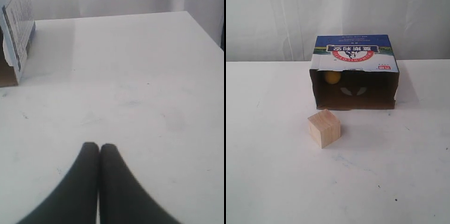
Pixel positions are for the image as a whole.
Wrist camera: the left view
Are my fingertips within 40 inches of the box at pixel (14, 13)? yes
